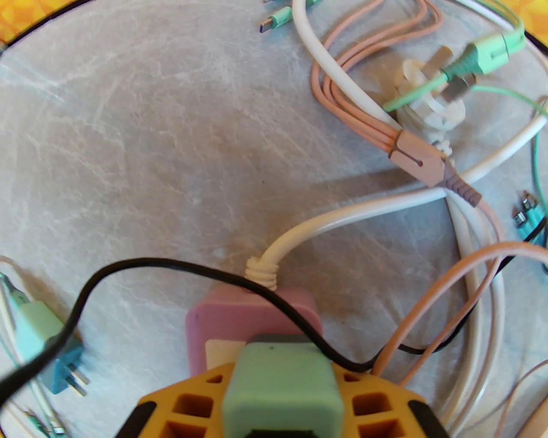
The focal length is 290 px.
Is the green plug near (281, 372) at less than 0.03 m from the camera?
No.
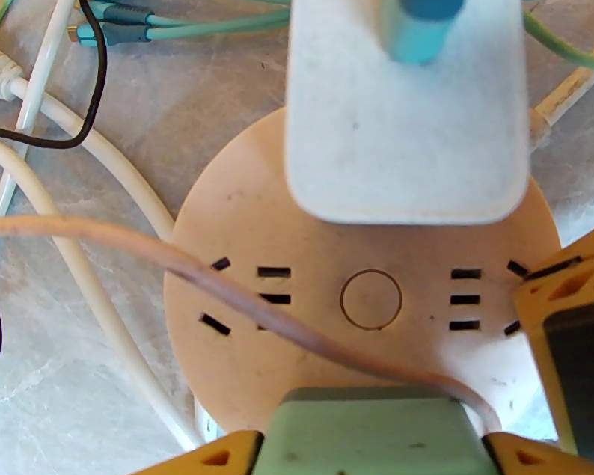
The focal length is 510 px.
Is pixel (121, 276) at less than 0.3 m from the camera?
Yes.
